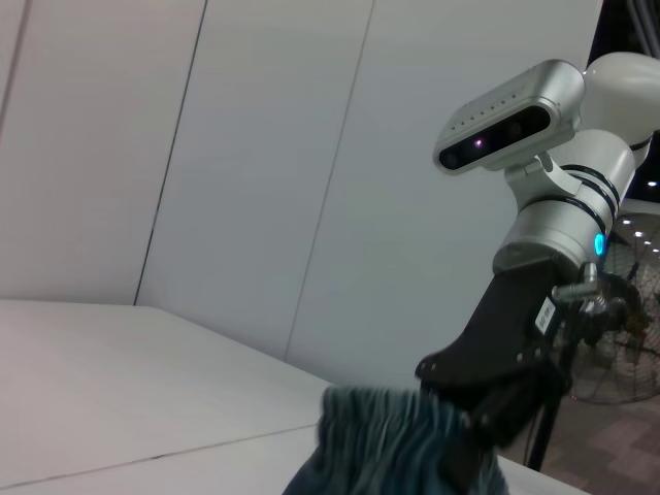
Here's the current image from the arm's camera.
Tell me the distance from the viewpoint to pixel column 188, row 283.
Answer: Seen from the camera, pixel column 188, row 283 lies at a depth of 124.9 centimetres.
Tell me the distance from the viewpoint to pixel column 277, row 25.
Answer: Seen from the camera, pixel column 277, row 25 lies at a depth of 118.8 centimetres.
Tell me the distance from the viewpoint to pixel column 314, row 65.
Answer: Seen from the camera, pixel column 314, row 65 lies at a depth of 115.5 centimetres.
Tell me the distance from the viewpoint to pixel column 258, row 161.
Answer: Seen from the camera, pixel column 258, row 161 lies at a depth of 119.5 centimetres.
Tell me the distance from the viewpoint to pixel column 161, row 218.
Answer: Seen from the camera, pixel column 161, row 218 lies at a depth of 128.4 centimetres.
